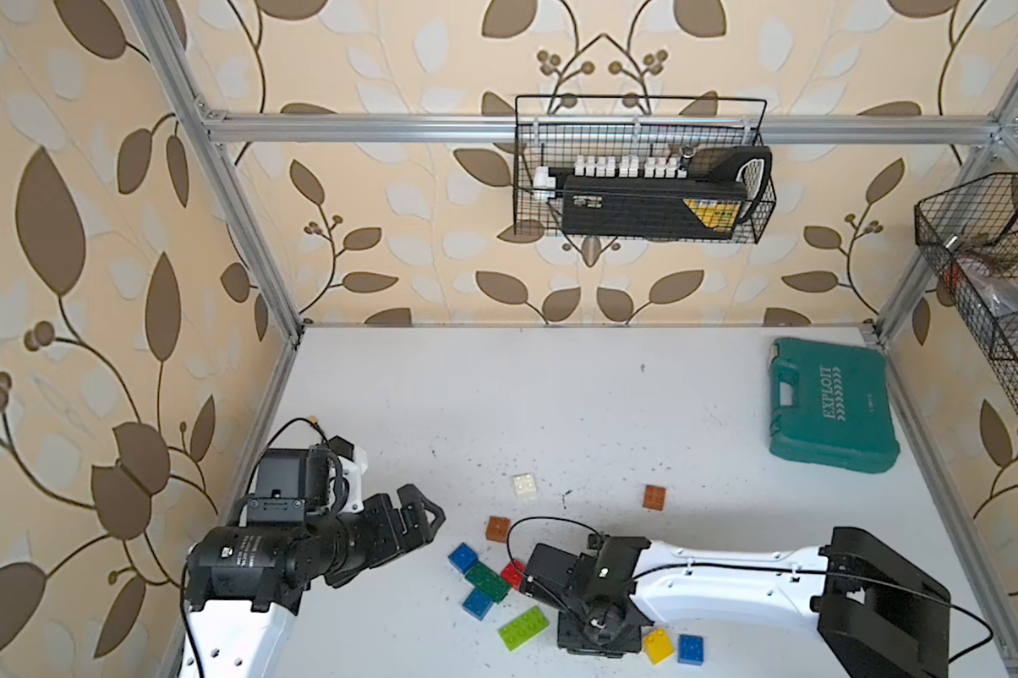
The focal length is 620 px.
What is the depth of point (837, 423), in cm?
102.7
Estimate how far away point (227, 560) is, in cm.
47.6
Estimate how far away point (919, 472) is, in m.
1.030
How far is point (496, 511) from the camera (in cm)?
97.9
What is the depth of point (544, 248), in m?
1.116
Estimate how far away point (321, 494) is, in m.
0.574
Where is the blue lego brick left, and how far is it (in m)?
(477, 603), 0.867 m
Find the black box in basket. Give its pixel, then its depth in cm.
(719, 189), 84.1 cm
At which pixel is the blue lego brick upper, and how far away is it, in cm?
(462, 556), 91.5 cm
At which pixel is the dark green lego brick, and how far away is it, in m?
(489, 582), 0.897 m
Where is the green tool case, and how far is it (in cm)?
(832, 402), 104.0 cm
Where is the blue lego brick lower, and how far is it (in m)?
(692, 649), 0.832 m
